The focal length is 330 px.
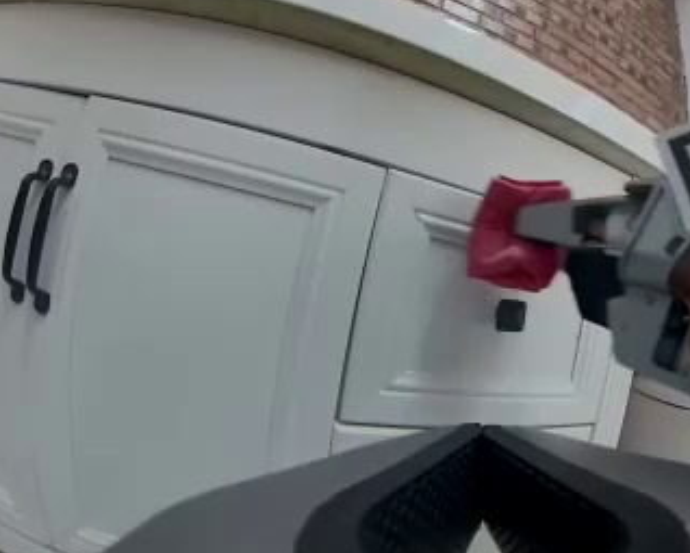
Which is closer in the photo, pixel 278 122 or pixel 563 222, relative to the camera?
pixel 563 222

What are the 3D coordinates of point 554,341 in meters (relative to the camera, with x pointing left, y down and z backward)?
(-0.212, 0.072, -0.289)

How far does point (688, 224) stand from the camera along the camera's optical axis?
3.79 inches

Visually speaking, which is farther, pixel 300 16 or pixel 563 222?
pixel 300 16

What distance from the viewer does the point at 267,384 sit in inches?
10.96

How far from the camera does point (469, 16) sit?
2.381 feet

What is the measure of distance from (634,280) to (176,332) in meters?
0.33

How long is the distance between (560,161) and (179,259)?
375mm

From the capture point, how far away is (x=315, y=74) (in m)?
0.28

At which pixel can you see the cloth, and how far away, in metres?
(508, 241), 0.230 metres

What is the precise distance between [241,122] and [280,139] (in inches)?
1.48

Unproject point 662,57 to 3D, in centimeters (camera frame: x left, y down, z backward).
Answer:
(-122.3, -95.4, -75.5)

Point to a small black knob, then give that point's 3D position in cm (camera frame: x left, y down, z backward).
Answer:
[510,319], at (-14.8, 4.2, -27.1)

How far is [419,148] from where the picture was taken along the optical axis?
0.28m

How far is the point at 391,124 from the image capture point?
0.909 feet

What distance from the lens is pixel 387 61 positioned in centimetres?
26.7

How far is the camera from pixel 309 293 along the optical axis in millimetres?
278

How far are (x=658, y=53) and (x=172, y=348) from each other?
1749 mm

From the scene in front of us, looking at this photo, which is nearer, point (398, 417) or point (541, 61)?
point (398, 417)
